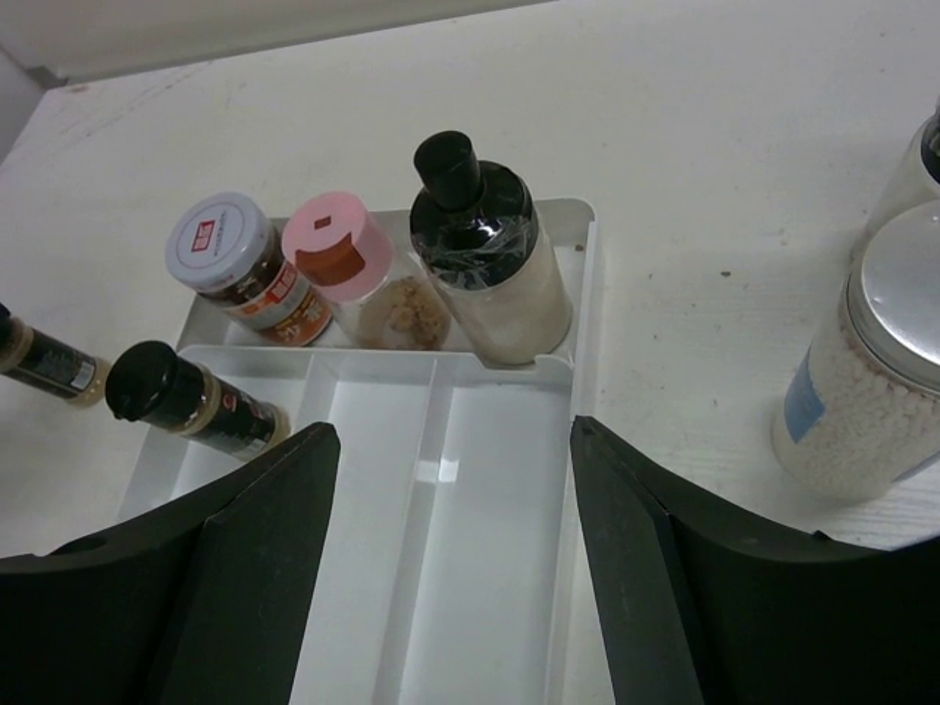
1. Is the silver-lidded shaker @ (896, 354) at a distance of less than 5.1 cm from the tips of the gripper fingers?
No
